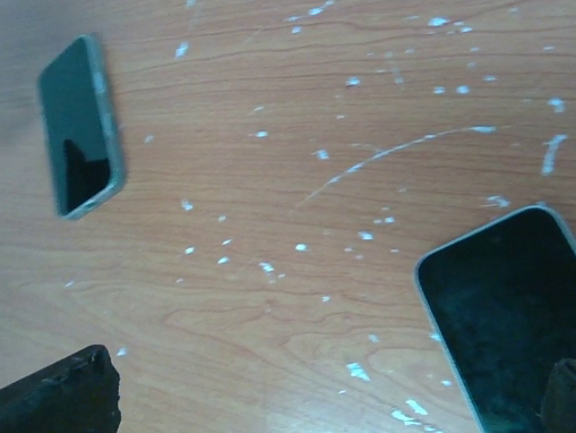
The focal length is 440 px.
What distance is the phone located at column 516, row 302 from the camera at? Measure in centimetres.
19.6 cm
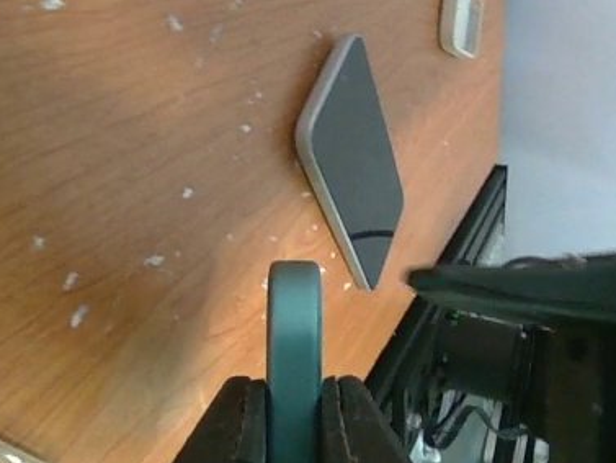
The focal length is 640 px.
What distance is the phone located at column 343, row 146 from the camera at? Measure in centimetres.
30.6 cm
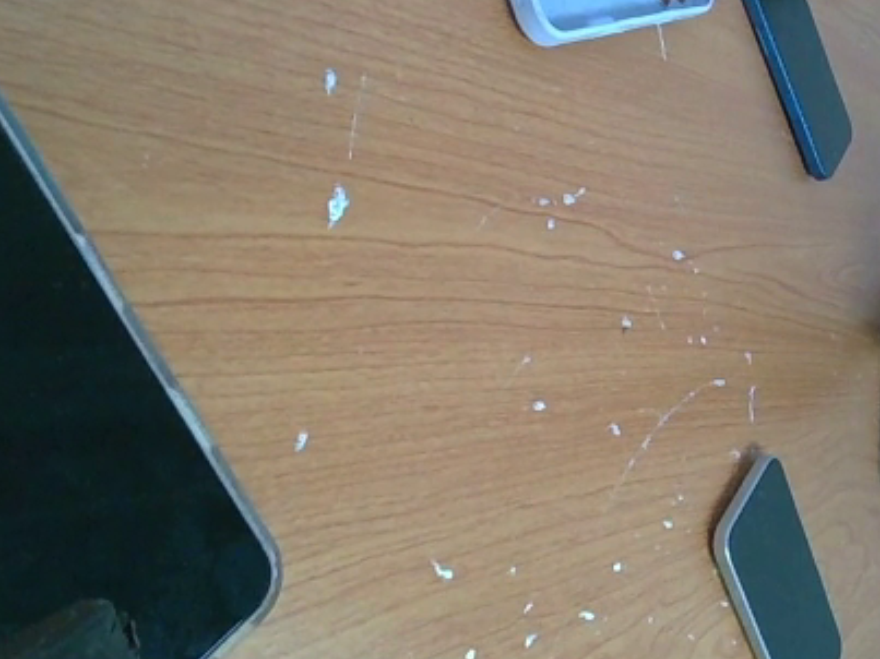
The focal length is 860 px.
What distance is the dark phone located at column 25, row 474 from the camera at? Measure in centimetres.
17.9 cm
